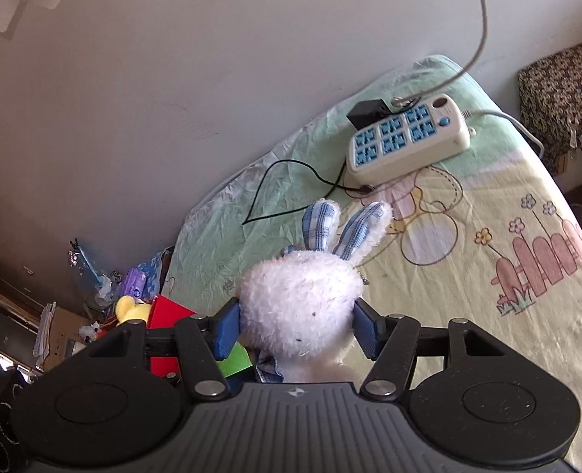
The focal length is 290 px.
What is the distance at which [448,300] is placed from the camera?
0.752ft

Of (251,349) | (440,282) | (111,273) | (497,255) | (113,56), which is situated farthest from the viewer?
(111,273)

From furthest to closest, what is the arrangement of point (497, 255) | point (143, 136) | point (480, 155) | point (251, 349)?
point (143, 136) → point (480, 155) → point (497, 255) → point (251, 349)

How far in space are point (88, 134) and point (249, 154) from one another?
0.456 metres

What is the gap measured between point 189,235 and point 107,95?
1.359 ft

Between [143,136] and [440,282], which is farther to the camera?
[143,136]

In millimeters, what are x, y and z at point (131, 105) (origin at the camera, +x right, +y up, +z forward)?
(-369, 299, 551)

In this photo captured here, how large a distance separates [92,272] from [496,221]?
126.1 cm

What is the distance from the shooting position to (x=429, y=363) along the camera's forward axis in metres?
0.203

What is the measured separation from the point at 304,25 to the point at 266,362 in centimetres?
52.7

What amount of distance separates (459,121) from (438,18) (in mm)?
293

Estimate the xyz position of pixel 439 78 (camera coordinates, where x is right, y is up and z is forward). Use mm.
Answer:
(235, 251, 370)

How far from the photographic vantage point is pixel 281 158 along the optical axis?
569mm

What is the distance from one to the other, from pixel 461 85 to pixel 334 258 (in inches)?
15.24

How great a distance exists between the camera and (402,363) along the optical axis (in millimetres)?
65

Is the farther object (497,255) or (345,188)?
(345,188)

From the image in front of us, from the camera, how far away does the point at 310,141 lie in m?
0.522

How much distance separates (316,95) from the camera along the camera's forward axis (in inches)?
20.98

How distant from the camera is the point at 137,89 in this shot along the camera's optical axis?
520mm

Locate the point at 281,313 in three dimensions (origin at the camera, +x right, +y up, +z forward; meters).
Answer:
(-0.004, -0.031, 0.117)

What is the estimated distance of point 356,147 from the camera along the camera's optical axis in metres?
0.383

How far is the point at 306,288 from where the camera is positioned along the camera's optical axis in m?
0.120

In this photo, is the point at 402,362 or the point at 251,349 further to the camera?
the point at 251,349
